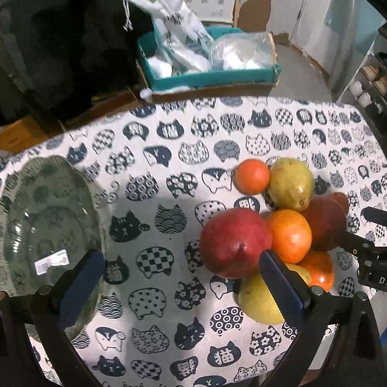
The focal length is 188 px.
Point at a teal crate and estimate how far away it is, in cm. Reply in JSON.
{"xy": [212, 78], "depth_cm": 36.5}
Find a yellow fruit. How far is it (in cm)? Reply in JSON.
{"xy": [260, 298], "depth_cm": 14.7}
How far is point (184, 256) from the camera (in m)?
0.203
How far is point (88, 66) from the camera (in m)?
0.401
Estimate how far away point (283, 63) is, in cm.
98.4
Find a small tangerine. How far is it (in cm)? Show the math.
Location: (251, 175)
Opposite edges: (251, 158), (251, 195)
Size in the image = 195 - 158 = 37 px
Real size ~ 4.6 cm
Distance from the camera = focal length * real size / size in the image = 188 * 4.6 / 37 = 23.4 cm
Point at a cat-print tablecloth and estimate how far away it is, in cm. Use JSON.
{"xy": [169, 160], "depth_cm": 24.9}
